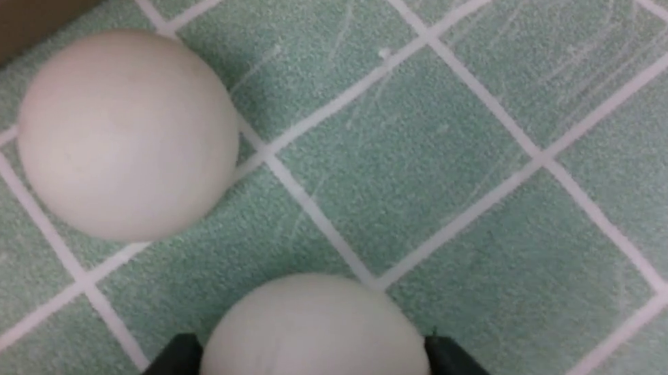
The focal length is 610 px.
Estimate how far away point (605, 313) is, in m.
0.132
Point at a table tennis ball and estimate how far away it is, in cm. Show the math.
Position in the image: (129, 134)
Endpoints: (18, 135), (237, 135)
Apparent span = 237 − 18 = 219 px
Actual span ≈ 4.0 cm
Distance from the camera = focal length × actual span ÷ apparent span = 610 × 4.0 ÷ 219 = 11.1 cm
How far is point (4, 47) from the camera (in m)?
0.136
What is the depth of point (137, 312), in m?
0.131
